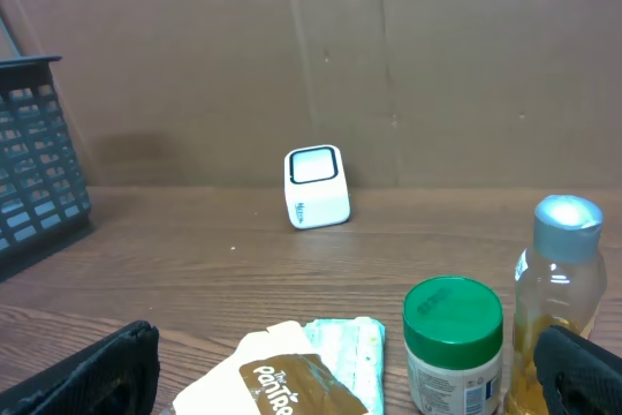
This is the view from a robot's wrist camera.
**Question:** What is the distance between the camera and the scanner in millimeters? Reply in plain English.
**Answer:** I'd estimate 536 millimetres.

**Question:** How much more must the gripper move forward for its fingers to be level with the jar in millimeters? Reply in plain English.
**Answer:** I'd say 95 millimetres.

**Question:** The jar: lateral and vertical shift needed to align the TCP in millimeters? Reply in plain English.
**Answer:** 56 millimetres to the right and 96 millimetres down, roughly.

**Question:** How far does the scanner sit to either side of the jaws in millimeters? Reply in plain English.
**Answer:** Probably 67 millimetres to the left.

